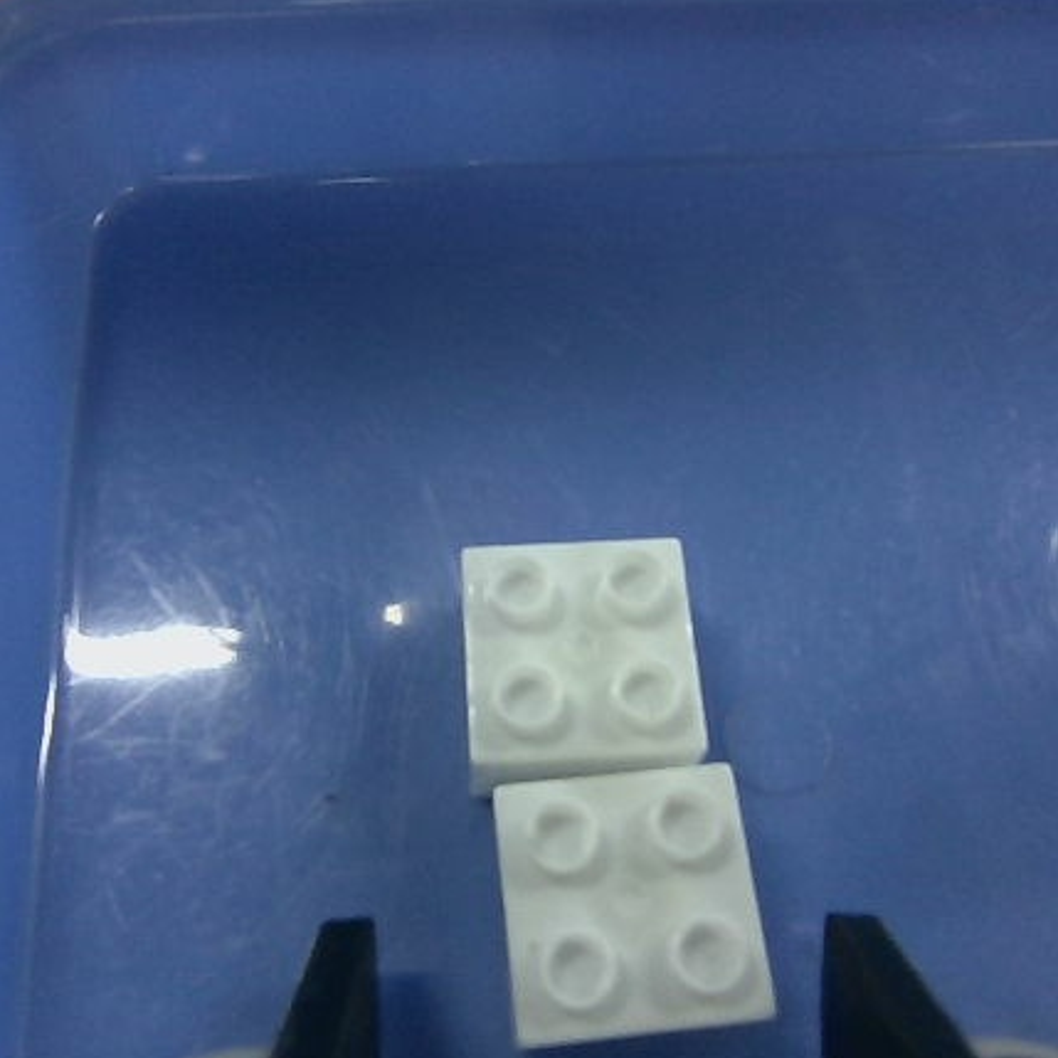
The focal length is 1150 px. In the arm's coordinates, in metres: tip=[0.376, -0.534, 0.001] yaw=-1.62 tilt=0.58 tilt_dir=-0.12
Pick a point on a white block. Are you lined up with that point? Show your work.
White block: at (632, 913)
Going straight down, the gripper lands at: (597, 975)
Offset right in the picture ≈ 0.003 m
Offset up in the picture ≈ 0.005 m
Picture right, in the arm's axes = (cos(yaw), sin(yaw)) = (cos(-1.62), sin(-1.62)) = (-0.049, -0.999)
Picture up, in the arm's axes = (-sin(yaw), cos(yaw)) = (0.999, -0.049)
Move = offset right × picture right + offset up × picture up = 0.003 × (-0.049, -0.999) + 0.005 × (0.999, -0.049) = (0.005, -0.003) m
New position = tip + move = (0.376, -0.534) + (0.005, -0.003) = (0.381, -0.537) m
Length of the move = √(0.005² + (-0.003)²) = 0.006 m
Lined up (within 0.02 m)? 0.006 < 0.02, so yes
